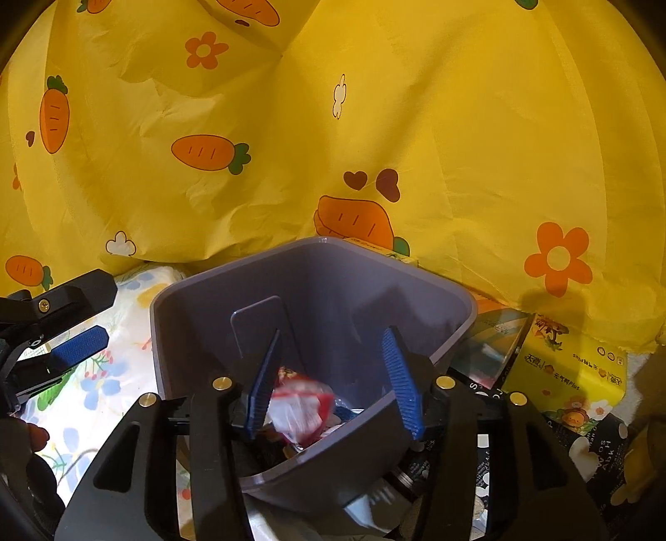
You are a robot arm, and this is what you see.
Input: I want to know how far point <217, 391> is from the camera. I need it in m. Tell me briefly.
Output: From where the picture was taken, point <217, 391> is about 0.068 m away.
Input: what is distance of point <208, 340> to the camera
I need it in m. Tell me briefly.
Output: From the lens, point <208, 340> is about 0.280 m away.
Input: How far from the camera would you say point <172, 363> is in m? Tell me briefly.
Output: From the lens, point <172, 363> is about 0.176 m away.
